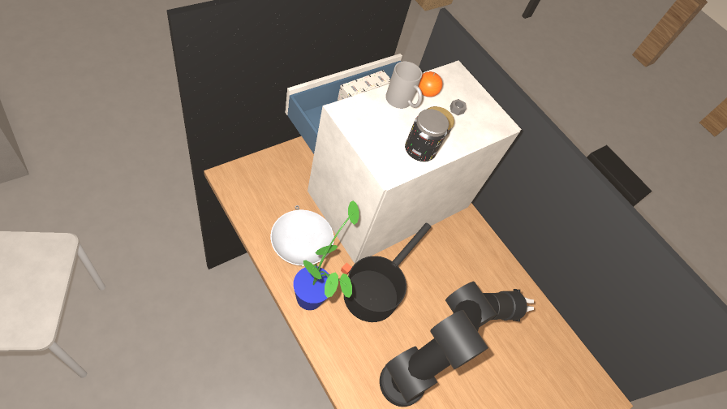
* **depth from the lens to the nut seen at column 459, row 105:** 1.41 m
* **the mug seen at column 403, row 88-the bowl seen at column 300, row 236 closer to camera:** the mug
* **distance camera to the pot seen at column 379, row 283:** 1.53 m
